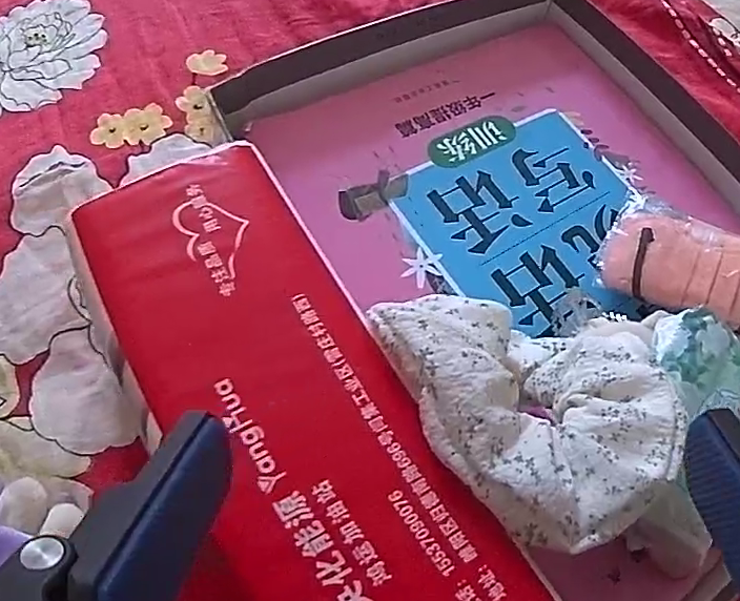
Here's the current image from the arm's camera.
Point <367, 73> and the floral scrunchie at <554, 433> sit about 22 cm from each other.
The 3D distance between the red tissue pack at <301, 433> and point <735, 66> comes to 36 cm.
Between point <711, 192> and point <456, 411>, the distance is 24 cm.
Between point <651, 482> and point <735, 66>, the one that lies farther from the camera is point <735, 66>.
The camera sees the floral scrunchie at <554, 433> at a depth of 17 cm.
